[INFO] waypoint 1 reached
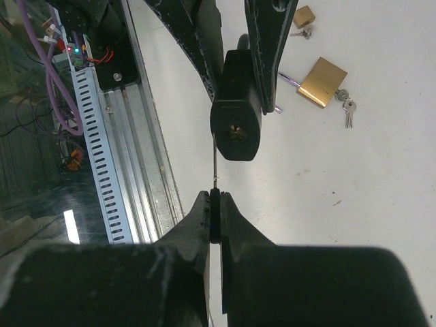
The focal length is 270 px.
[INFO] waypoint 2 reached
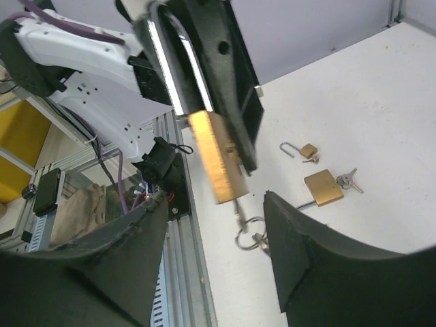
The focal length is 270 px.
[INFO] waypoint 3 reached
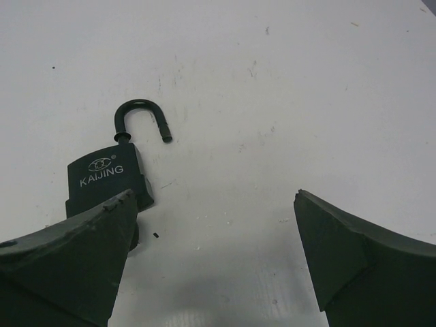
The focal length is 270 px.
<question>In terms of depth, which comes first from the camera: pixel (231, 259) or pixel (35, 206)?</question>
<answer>pixel (231, 259)</answer>
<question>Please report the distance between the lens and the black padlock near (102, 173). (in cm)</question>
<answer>18.5 cm</answer>
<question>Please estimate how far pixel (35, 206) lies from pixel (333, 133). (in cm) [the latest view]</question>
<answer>24.3 cm</answer>
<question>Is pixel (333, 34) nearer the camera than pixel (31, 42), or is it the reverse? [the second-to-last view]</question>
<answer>pixel (31, 42)</answer>
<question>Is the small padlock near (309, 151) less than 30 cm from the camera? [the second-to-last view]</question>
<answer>no</answer>
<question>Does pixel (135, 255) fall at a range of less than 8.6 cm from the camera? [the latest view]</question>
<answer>no</answer>
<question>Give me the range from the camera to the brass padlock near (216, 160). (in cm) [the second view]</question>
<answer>12.6 cm</answer>
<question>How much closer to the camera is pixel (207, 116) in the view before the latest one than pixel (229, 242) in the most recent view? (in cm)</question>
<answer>5.4 cm</answer>
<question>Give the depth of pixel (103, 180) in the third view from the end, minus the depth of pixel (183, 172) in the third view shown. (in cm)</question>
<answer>22.4 cm</answer>
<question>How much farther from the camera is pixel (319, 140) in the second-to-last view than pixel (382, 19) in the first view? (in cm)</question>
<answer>16.9 cm</answer>
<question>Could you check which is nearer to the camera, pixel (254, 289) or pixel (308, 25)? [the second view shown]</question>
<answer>pixel (254, 289)</answer>
